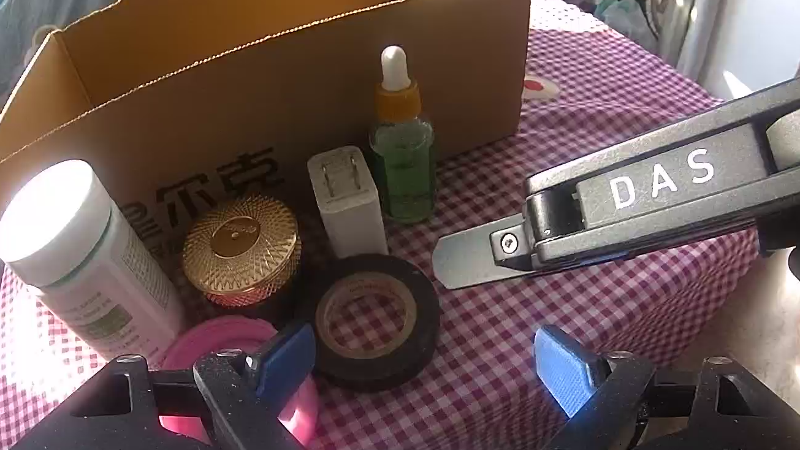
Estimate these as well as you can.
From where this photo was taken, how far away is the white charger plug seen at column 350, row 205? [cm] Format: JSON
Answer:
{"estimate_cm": 19.4}
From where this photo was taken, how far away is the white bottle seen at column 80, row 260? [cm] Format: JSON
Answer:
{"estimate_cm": 12.4}
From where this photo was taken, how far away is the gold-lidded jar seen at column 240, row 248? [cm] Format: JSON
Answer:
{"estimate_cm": 18.4}
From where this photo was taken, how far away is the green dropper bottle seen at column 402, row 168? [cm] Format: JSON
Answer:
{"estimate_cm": 21.7}
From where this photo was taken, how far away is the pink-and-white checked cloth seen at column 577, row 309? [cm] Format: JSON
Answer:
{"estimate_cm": 20.5}
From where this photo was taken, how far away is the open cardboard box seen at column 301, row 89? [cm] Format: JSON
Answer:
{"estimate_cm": 19.6}
